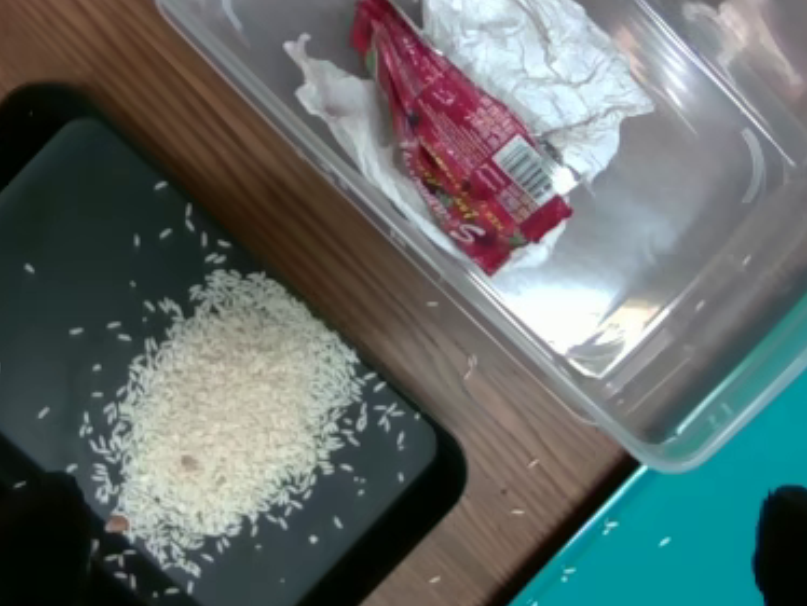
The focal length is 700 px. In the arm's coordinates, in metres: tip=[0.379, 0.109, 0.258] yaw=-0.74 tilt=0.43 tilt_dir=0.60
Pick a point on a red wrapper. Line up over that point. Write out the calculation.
Red wrapper: pixel (477, 164)
Going straight down, the gripper lands at: (370, 312)
Gap right in the picture ≈ 0.046 m
Gap up in the picture ≈ 0.071 m
Picture right, in the arm's axes = (cos(yaw), sin(yaw)) = (cos(-0.74), sin(-0.74)) = (0.738, -0.674)
Picture up, in the arm's axes = (-sin(yaw), cos(yaw)) = (0.674, 0.738)
Move = gap right * picture right + gap up * picture up = 0.046 * (0.738, -0.674) + 0.071 * (0.674, 0.738) = (0.082, 0.021) m
Goal = tip + move = (0.379, 0.109) + (0.082, 0.021) = (0.461, 0.130) m
Length of the move = sqrt(0.082^2 + 0.021^2) = 0.085 m
Lined up already (within 0.02 m)? 0.085 >= 0.02, so no
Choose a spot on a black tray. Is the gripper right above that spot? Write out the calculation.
Black tray: pixel (3, 264)
Going straight down, the gripper lands at: (370, 312)
Gap right in the picture ≈ -0.179 m
Gap up in the picture ≈ 0.024 m
Picture right, in the arm's axes = (cos(yaw), sin(yaw)) = (cos(-0.74), sin(-0.74)) = (0.738, -0.674)
Picture up, in the arm's axes = (-sin(yaw), cos(yaw)) = (0.674, 0.738)
Move = gap right * picture right + gap up * picture up = -0.179 * (0.738, -0.674) + 0.024 * (0.674, 0.738) = (-0.116, 0.138) m
Goal = tip + move = (0.379, 0.109) + (-0.116, 0.138) = (0.263, 0.247) m
Length of the move = sqrt((-0.116)^2 + 0.138^2) = 0.180 m
Lined up (within 0.02 m)? 0.180 >= 0.02, so no
